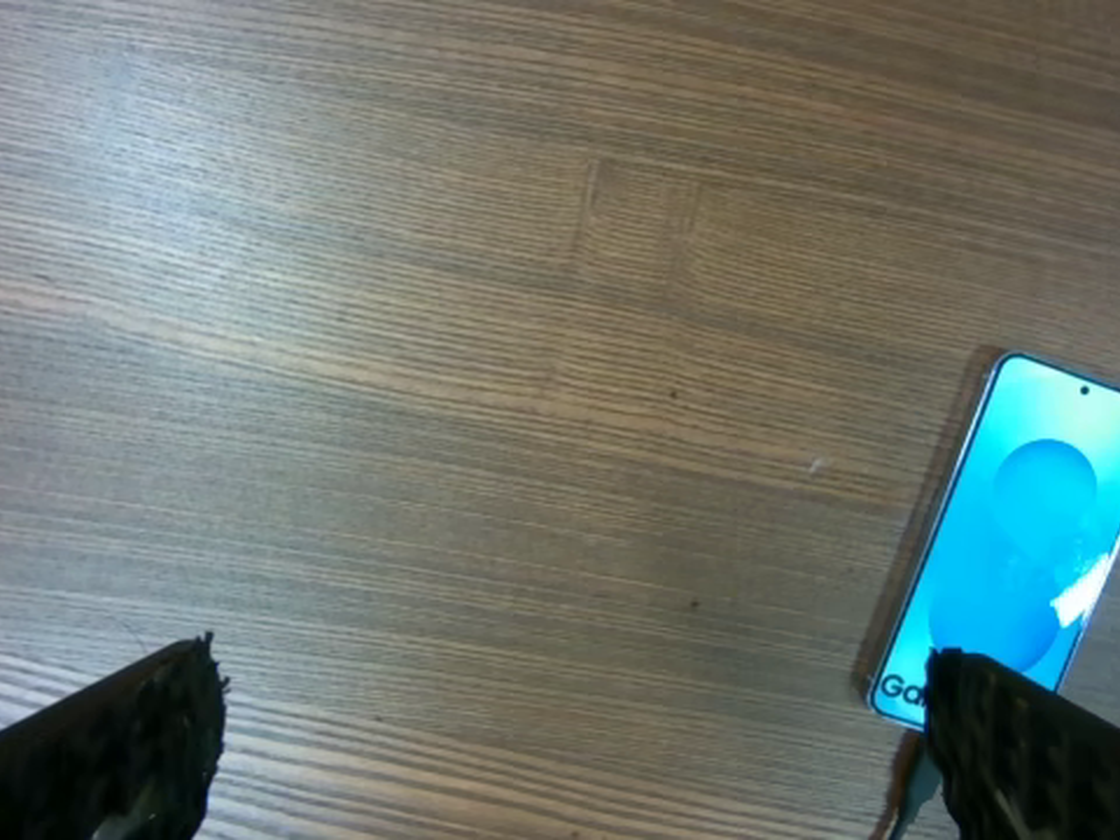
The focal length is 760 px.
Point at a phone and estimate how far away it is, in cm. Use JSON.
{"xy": [1051, 467], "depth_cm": 28.1}
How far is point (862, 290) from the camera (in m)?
0.279
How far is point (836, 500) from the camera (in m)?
0.285
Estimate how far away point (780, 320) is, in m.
0.278
